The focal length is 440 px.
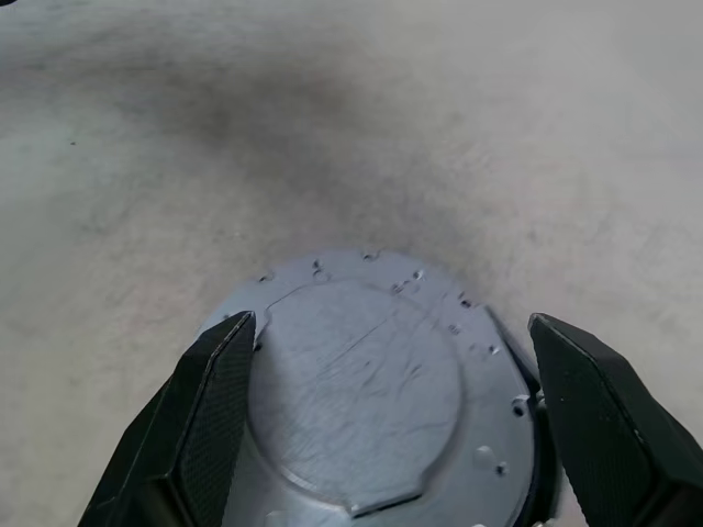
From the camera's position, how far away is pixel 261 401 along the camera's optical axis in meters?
0.10

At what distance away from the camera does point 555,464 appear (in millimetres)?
90

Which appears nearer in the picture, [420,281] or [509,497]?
[509,497]

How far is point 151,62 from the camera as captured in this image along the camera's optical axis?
0.757ft

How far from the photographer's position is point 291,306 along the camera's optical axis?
4.31 inches

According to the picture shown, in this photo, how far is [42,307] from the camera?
0.14 m

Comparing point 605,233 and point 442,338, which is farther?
point 605,233

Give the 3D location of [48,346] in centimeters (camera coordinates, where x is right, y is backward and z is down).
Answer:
(-9.0, -12.9, 2.5)

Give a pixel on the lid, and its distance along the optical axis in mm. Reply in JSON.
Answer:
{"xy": [361, 384], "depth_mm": 95}

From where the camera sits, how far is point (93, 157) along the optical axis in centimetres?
18.3

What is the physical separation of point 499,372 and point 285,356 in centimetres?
4.9

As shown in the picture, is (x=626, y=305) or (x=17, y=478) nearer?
(x=17, y=478)

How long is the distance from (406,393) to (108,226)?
12.8 centimetres

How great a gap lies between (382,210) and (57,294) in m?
0.12

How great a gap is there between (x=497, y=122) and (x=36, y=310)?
21.0cm

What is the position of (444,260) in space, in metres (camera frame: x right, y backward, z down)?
(0.036, -0.161, -0.001)

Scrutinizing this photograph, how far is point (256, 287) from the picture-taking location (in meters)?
0.12

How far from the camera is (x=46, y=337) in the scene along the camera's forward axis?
0.13 m
